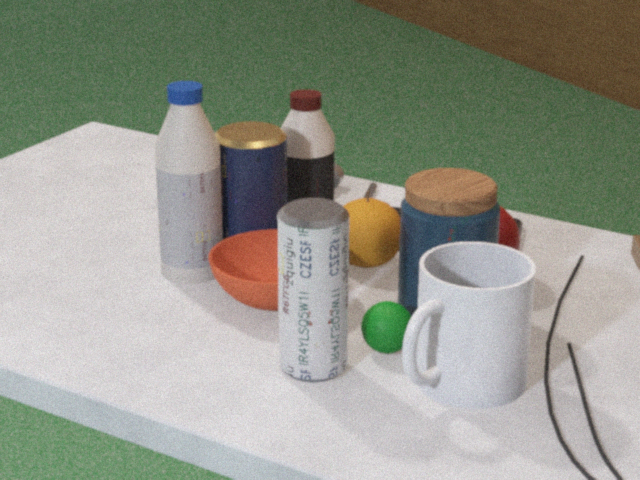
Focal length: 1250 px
With the mug @ (471, 325) set to zero depth, the bottle @ (187, 187) sits at 182 mm.
Relative to the camera, the can @ (252, 176) sits at a depth of 1107 mm.
Out of the surface at (437, 335) and the surface at (9, 265), closest to the camera is the surface at (437, 335).
For the surface at (118, 419) versus the surface at (543, 233), the deeper object is the surface at (543, 233).
The surface at (313, 354) sits 944 mm from the camera.
The surface at (531, 244) is at a depth of 1199 mm.
Straight-line distance, the mug @ (471, 325) to the can @ (252, 176): 294 mm.
A straight line from the surface at (531, 244) to the surface at (437, 335) would be 316 mm long.
